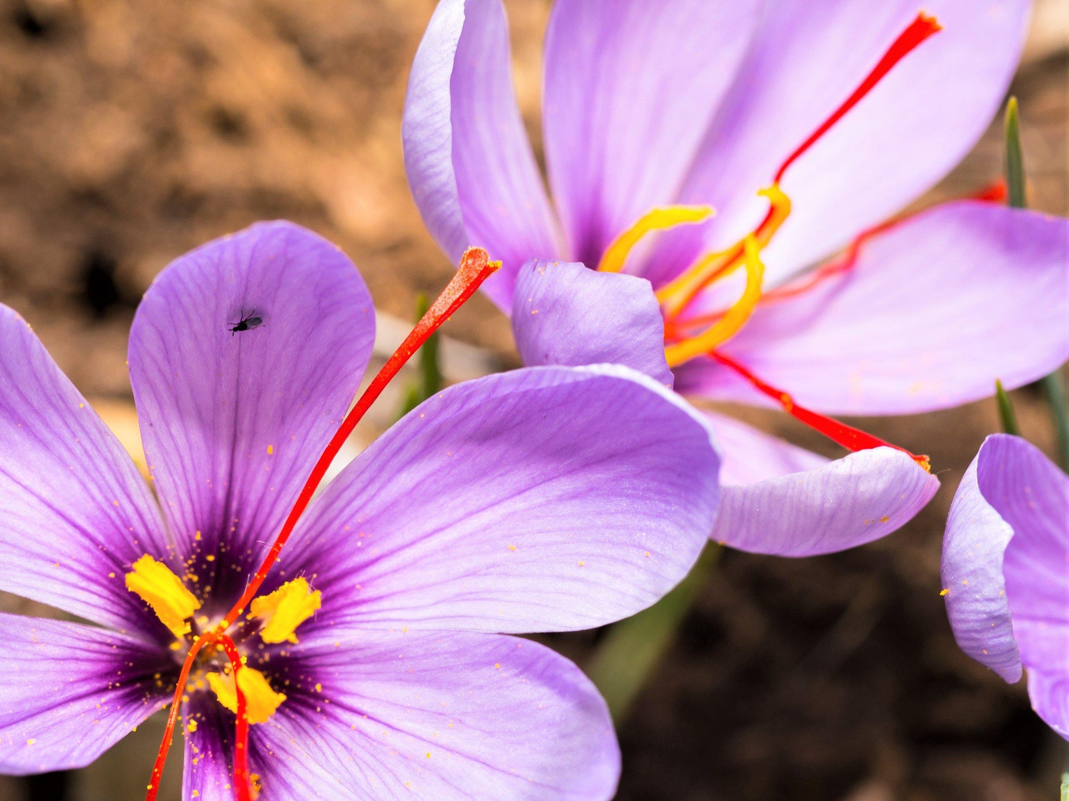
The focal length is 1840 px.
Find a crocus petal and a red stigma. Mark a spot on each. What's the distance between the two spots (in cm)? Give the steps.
Crocus petal: pixel (516, 507), depth ≈ 14.9 cm
Red stigma: pixel (820, 421), depth ≈ 16.3 cm
Gap across the image ≈ 2.9 cm
Depth gap = 16.3 - 14.9 = 1.4 cm
Total distance = sqrt(gap across the image^2 + depth gap^2) = sqrt(2.9^2 + 1.4^2) = 3.2 cm
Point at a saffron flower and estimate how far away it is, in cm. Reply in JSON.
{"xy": [326, 593], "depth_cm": 15.9}
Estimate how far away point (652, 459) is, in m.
0.141
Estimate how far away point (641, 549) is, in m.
0.144
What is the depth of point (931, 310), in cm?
18.4
